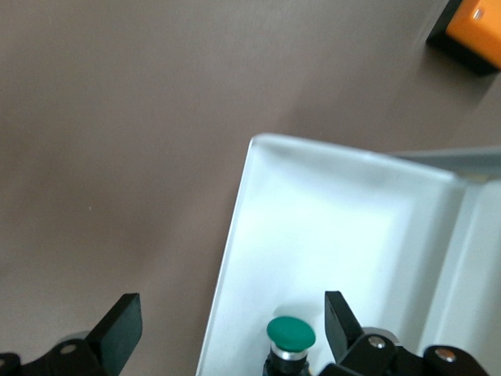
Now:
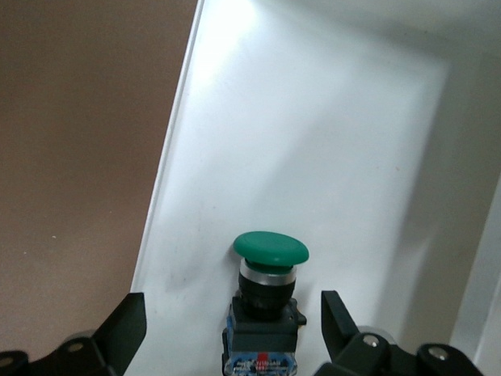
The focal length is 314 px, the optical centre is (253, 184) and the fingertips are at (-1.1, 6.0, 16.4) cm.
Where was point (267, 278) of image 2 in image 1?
[287, 355]
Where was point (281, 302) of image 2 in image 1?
[297, 370]
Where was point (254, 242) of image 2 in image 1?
[280, 328]
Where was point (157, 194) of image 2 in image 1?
[218, 291]
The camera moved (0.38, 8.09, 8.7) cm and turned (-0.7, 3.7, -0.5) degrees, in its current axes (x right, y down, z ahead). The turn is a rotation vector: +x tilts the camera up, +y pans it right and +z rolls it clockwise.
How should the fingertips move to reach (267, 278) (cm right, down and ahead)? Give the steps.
Match in image 1: (287, 355)
Lens distortion: small
Corrected for the turn = (287, 355) rotated by (0.7, -3.7, 0.5) degrees = (265, 349)
Shift in y = 349 - 278 = 71 px
Pixels from centre = 349 - 184 = 165 px
Depth = (focal length * move down - pixels from centre * move ahead) / shift = (314 * 8.09 - 165 * 8.7) / 71 = (2540.26 - 1435.5) / 71 = 1104.76 / 71 = 15.6 cm
Right of the camera = (x - centre x) * depth / focal length = (267 - 253) * 15.6 / 314 = 0.7 cm
Down from the camera = (y - centre y) * depth / focal length = (278 - 184) * 15.6 / 314 = 4.7 cm
Offset = (right, down, depth) - fingertips = (0.7, 4.7, 15.6) - (-1.1, 6.0, 16.4) = (1.8, -1.3, -0.8) cm
Between the fingers? maybe
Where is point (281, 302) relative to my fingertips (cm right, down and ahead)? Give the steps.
Match in image 1: (297, 370)
Lens distortion: small
Corrected for the turn = (297, 370) rotated by (0.7, -3.7, 0.5) degrees = (275, 364)
Shift in y = 364 - 302 = 62 px
Pixels from centre = 364 - 184 = 180 px
Depth = (focal length * move down - pixels from centre * move ahead) / shift = (314 * 8.09 - 180 * 8.7) / 62 = (2540.26 - 1566) / 62 = 974.26 / 62 = 15.7 cm
Right of the camera = (x - centre x) * depth / focal length = (281 - 253) * 15.7 / 314 = 1.4 cm
Down from the camera = (y - centre y) * depth / focal length = (302 - 184) * 15.7 / 314 = 5.9 cm
Offset = (right, down, depth) - fingertips = (1.4, 5.9, 15.7) - (-1.1, 6.0, 16.4) = (2.5, -0.1, -0.7) cm
Between the fingers? maybe
